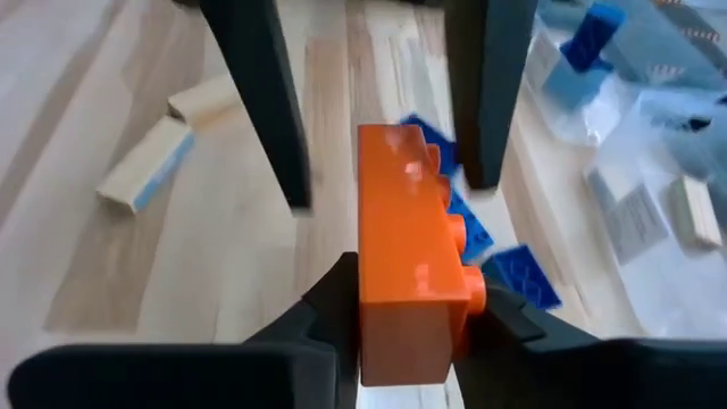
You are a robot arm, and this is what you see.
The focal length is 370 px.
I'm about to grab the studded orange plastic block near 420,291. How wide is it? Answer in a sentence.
The breadth of the studded orange plastic block near 420,291 is about 2.0 cm.
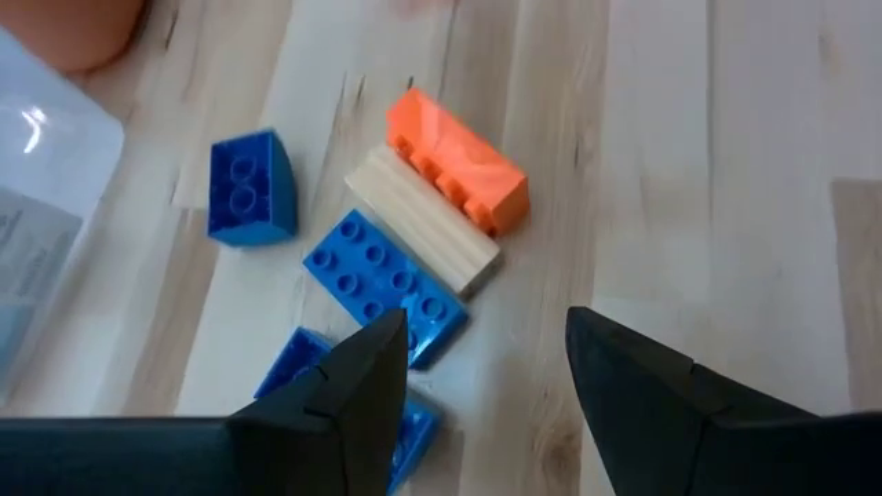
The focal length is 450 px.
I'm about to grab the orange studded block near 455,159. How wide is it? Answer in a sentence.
The breadth of the orange studded block near 455,159 is about 2.5 cm.
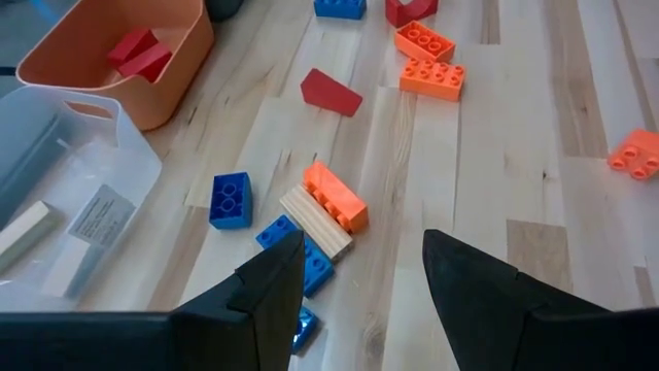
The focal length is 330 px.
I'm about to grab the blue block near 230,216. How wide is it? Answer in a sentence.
The breadth of the blue block near 230,216 is about 3.7 cm.
